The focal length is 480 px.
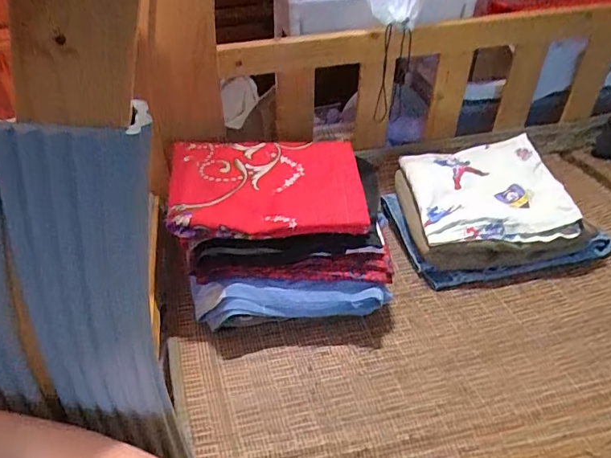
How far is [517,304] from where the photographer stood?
68.2cm

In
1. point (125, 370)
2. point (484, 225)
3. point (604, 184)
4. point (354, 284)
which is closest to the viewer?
point (125, 370)

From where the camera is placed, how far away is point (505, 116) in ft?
2.981

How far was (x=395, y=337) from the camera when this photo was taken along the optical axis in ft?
2.077

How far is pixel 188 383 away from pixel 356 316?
228 mm

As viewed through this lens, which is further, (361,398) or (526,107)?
(526,107)

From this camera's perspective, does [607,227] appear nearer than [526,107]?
Yes

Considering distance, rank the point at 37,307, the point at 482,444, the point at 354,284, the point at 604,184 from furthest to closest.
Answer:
the point at 604,184 > the point at 354,284 > the point at 482,444 > the point at 37,307

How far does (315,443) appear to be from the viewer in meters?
0.516

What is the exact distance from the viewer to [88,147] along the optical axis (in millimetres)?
227

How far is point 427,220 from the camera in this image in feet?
2.286

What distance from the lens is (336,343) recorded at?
62.3 centimetres

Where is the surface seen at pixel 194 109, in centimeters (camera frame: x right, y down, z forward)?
(-20.3, -21.8, 87.0)

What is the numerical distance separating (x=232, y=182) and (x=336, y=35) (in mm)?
285

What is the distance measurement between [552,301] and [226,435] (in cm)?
46.5

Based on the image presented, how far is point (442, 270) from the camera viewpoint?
27.51 inches

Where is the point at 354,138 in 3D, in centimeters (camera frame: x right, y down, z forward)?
(8.5, -15.8, 85.6)

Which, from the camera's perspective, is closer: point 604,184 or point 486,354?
point 486,354

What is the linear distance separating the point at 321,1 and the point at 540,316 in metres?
0.553

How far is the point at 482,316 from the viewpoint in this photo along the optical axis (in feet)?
2.190

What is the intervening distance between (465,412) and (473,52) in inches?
22.60

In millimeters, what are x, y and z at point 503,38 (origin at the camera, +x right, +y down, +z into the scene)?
(327, -315, 829)

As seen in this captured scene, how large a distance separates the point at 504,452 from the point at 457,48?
1.955 feet
